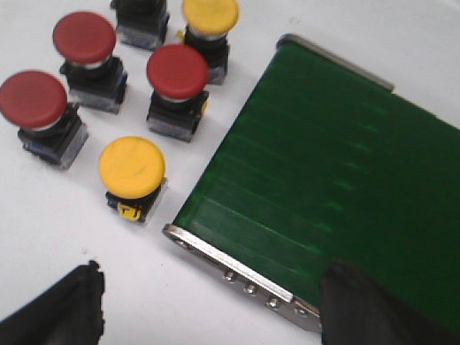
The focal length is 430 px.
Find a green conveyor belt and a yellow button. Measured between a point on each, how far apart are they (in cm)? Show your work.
Green conveyor belt: at (329, 168), depth ~ 26.3 cm
Yellow button: at (132, 163), depth ~ 24.8 cm
Difference across the image ~ 11.7 cm
Depth difference = 26.3 - 24.8 = 1.5 cm
Straight-line distance = sqrt(difference across the image**2 + depth difference**2) = sqrt(11.7**2 + 1.5**2) = 11.8 cm
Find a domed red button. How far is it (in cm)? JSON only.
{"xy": [32, 96], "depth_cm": 25.0}
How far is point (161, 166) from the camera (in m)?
0.25
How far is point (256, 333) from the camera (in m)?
0.30
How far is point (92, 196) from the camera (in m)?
0.31
